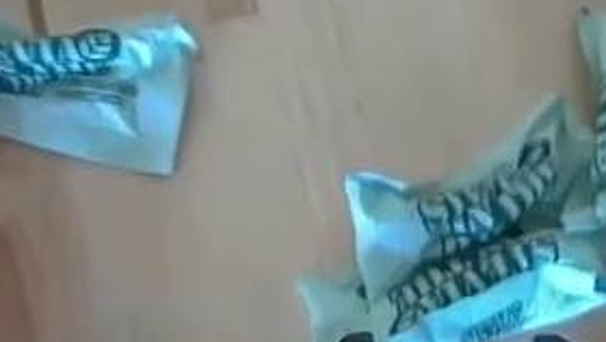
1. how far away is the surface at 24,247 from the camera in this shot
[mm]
142 millimeters
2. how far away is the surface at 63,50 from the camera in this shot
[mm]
142 millimeters
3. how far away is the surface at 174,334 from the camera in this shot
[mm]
134 millimeters
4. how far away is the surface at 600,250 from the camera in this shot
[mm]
118 millimeters
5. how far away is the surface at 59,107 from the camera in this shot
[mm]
145 millimeters
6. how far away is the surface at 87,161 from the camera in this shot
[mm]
146 millimeters
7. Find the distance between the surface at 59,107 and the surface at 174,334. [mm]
50 millimeters
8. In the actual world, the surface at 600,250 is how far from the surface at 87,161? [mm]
100 millimeters
